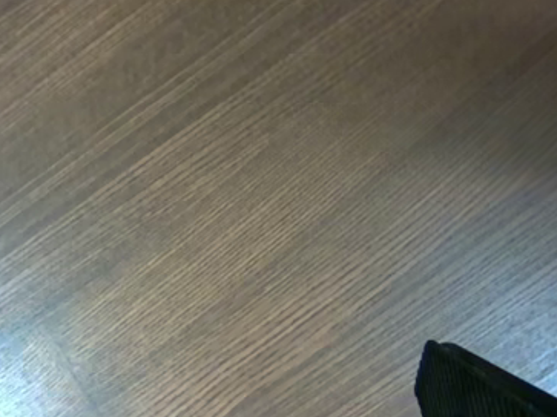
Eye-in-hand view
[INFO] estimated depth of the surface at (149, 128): 0.27 m
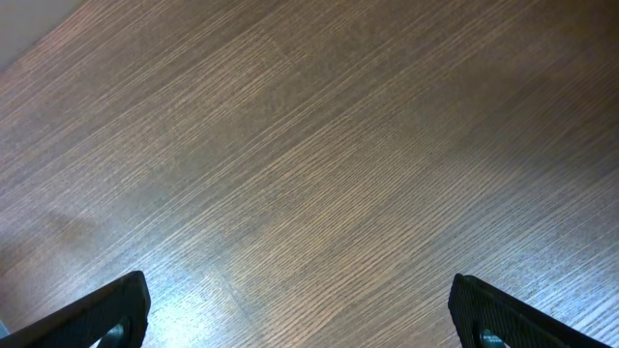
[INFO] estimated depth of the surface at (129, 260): 0.28 m
